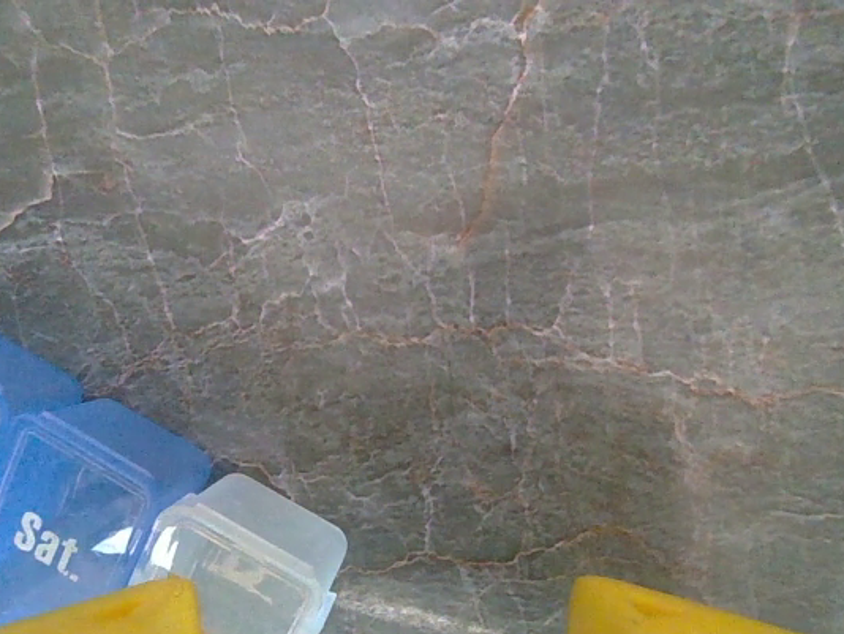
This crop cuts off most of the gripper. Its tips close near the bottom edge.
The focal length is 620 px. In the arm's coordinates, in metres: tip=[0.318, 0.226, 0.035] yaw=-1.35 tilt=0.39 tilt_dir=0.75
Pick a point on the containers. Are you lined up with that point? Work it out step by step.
Containers: pixel (43, 508)
Going straight down, the gripper lands at: (404, 556)
Error right in the picture ≈ -0.054 m
Error up in the picture ≈ 0.014 m
Picture right, in the arm's axes = (cos(yaw), sin(yaw)) = (cos(-1.35), sin(-1.35)) = (0.219, -0.976)
Picture up, in the arm's axes = (-sin(yaw), cos(yaw)) = (0.976, 0.219)
Move = error right × picture right + error up × picture up = -0.054 × (0.219, -0.976) + 0.014 × (0.976, 0.219) = (0.002, 0.056) m
Goal = tip + move = (0.318, 0.226) + (0.002, 0.056) = (0.320, 0.282) m
Length of the move = √(0.002² + 0.056²) = 0.056 m
Lined up (within 0.02 m)? 0.056 ≥ 0.02, so no
